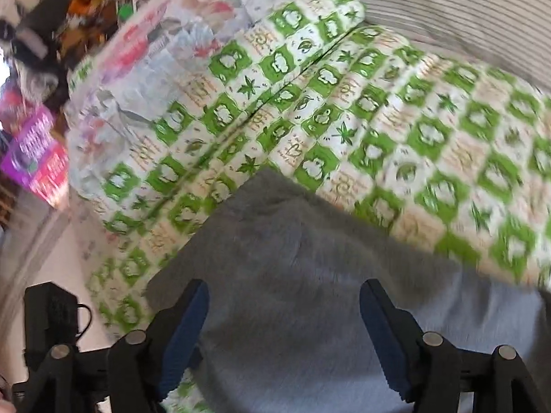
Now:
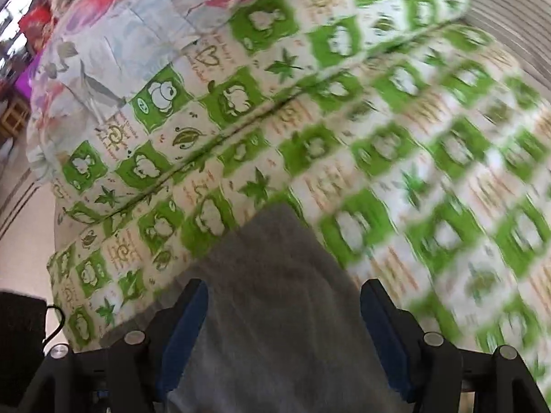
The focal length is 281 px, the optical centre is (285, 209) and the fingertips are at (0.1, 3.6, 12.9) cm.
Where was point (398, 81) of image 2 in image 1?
[323, 78]
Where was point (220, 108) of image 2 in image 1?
[213, 122]
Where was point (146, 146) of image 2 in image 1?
[167, 157]
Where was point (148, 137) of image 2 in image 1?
[168, 150]
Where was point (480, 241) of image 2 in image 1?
[396, 148]
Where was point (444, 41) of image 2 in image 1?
[350, 42]
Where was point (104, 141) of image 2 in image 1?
[136, 159]
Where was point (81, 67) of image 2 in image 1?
[117, 106]
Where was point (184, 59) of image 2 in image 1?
[184, 95]
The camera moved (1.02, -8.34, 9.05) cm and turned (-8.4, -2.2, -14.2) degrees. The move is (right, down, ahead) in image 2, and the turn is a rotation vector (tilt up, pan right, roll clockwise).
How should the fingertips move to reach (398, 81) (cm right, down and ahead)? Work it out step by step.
In image 1: (323, 78)
Lens distortion: noticeable, but triangulation still works here
Corrected for the turn = (323, 78) rotated by (8.4, 2.2, 14.2) degrees = (377, 39)
Shift in y = 39 − 81 = -42 px
Pixels from centre = 39 − 209 = -170 px
Depth = (focal length × move down − pixels from centre × move ahead) / shift = (281 × (-8.34) − (-170) × 9.05) / (-42) = (-2343.54 − (-1538.5)) / (-42) = -805.04 / (-42) = 19.2 cm
Right of the camera ≈ 8.9 cm
Down from the camera ≈ -10.2 cm
From the fingertips = (right, down, depth) − fingertips = (8.9, -10.2, 19.2) − (0.1, 3.6, 12.9) = (8.8, -13.8, 6.3) cm
Between the fingers? no
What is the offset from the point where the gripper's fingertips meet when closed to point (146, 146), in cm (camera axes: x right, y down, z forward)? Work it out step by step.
In image 1: (167, 157)
Lens distortion: noticeable, but triangulation still works here
Corrected for the turn = (167, 157) rotated by (8.4, 2.2, 14.2) degrees = (196, 87)
Shift in y = 87 − 146 = -59 px
Pixels from centre = 87 − 209 = -122 px
Depth = (focal length × move down − pixels from centre × move ahead) / shift = (281 × (-8.34) − (-122) × 9.05) / (-59) = (-2343.54 − (-1104.1)) / (-59) = -1239.44 / (-59) = 21.0 cm
Right of the camera ≈ -11.6 cm
Down from the camera ≈ -5.3 cm
From the fingertips = (right, down, depth) − fingertips = (-11.6, -5.3, 21.0) − (0.1, 3.6, 12.9) = (-11.7, -8.9, 8.1) cm
Between the fingers? no
